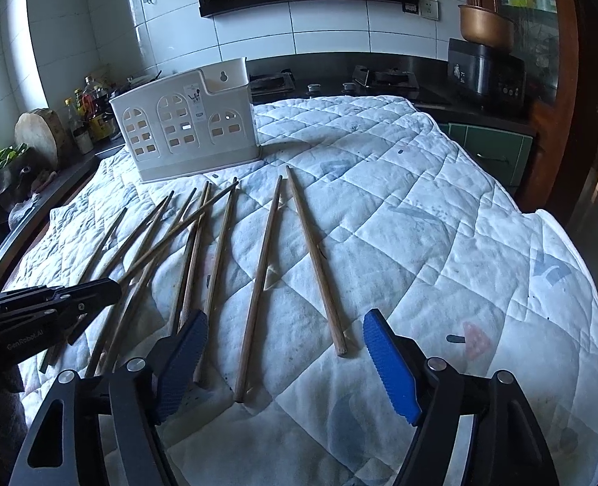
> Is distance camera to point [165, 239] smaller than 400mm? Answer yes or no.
yes
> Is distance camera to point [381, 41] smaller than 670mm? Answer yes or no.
no
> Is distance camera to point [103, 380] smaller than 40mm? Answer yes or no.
no
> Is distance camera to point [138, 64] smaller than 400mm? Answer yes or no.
no
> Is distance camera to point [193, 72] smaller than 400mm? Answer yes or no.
yes
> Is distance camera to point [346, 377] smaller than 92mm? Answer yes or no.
no
